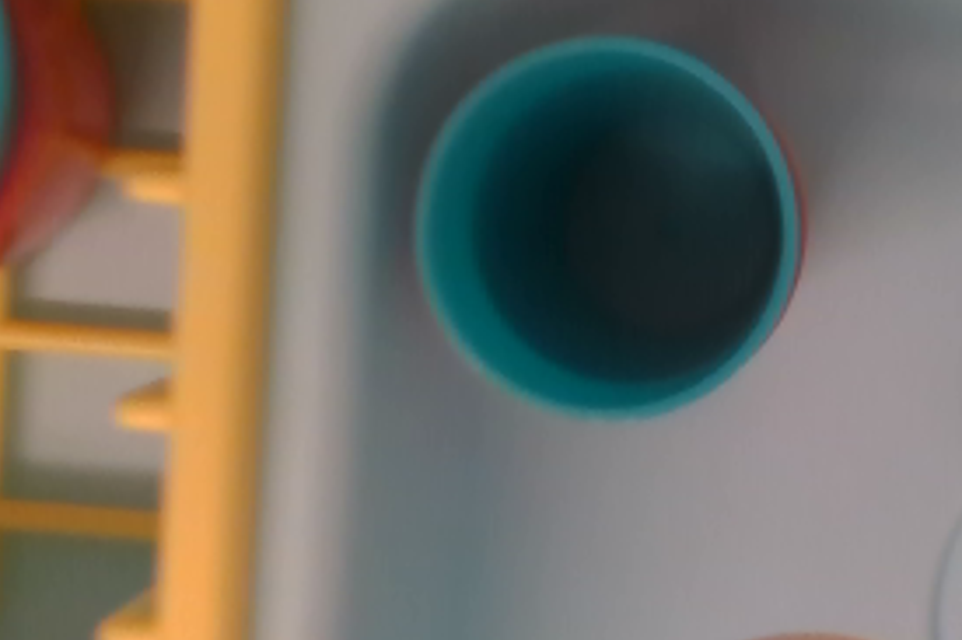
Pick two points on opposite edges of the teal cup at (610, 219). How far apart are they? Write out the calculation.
Physical span ~ 4.1 cm
Opposite edges: (610, 40), (610, 414)
Span in the image = 414 - 40 = 374 px
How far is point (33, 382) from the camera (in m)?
0.302
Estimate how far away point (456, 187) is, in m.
0.237
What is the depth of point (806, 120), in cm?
29.5
